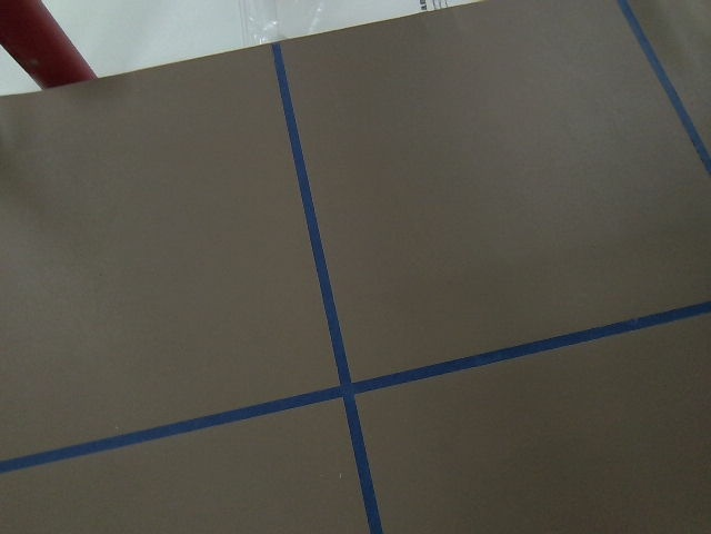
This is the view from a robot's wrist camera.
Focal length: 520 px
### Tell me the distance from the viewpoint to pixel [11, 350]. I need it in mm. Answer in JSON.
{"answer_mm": 479}

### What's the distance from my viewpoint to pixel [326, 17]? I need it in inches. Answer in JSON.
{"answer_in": 28.7}

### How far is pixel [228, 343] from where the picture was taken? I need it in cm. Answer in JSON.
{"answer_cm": 47.4}

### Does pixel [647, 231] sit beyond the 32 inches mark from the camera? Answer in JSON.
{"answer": false}

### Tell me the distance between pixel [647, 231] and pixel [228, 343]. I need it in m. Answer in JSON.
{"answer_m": 0.410}

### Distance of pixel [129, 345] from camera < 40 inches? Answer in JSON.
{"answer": true}

